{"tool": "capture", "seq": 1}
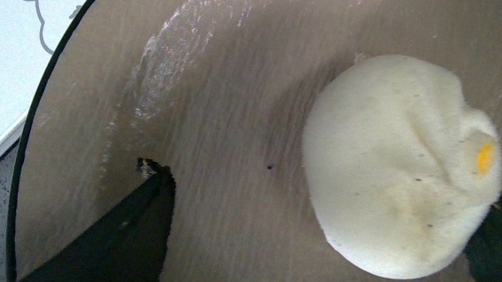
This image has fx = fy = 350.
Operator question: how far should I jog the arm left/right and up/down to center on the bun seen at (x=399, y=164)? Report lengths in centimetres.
1.8 cm right; 1.9 cm up
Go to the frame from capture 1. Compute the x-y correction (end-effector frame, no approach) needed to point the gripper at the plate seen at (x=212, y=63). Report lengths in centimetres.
3.5 cm left; 1.0 cm up
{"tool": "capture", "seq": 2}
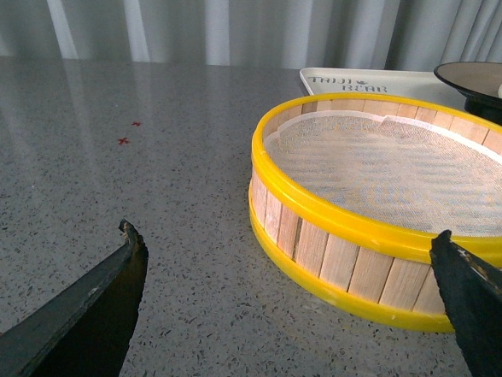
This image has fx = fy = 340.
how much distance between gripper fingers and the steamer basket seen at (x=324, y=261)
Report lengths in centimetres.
about 10.6 cm
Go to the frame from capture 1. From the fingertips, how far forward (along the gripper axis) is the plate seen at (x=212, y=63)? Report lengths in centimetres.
about 5.9 cm
